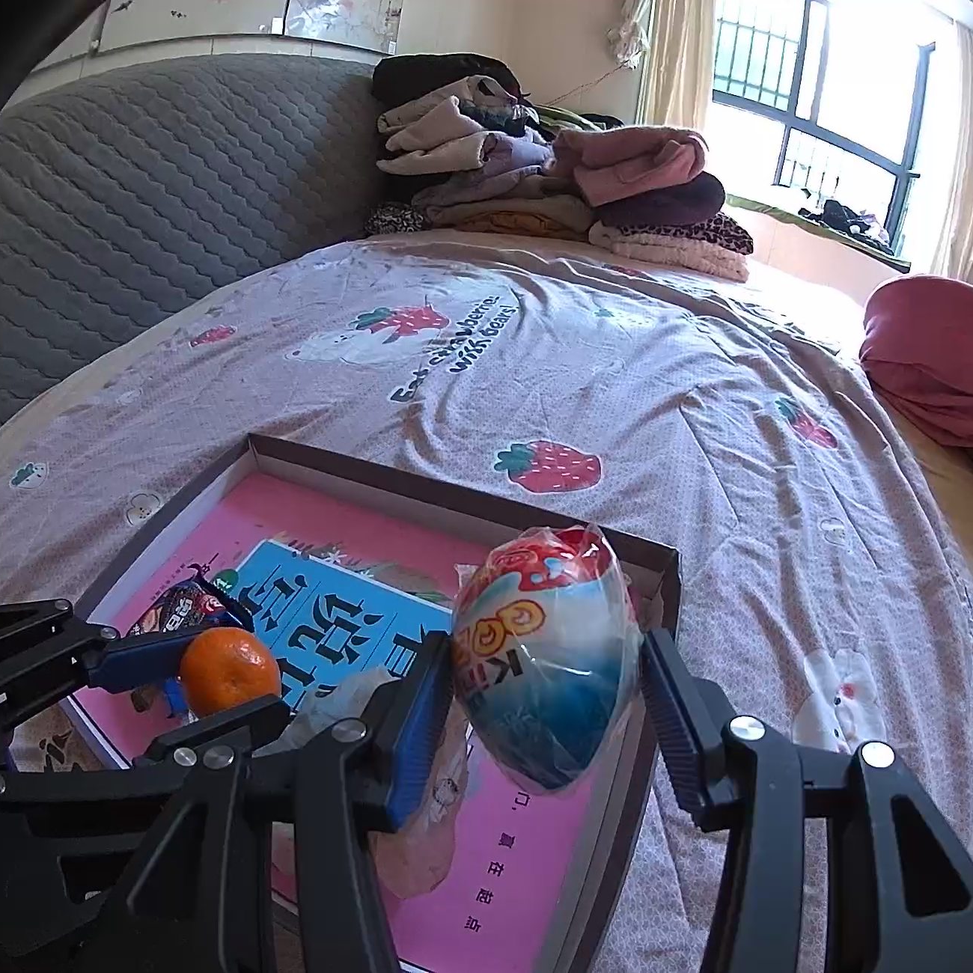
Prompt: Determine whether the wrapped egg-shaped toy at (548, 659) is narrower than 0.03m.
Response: no

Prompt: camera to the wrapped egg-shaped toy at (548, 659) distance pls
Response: roughly 92mm

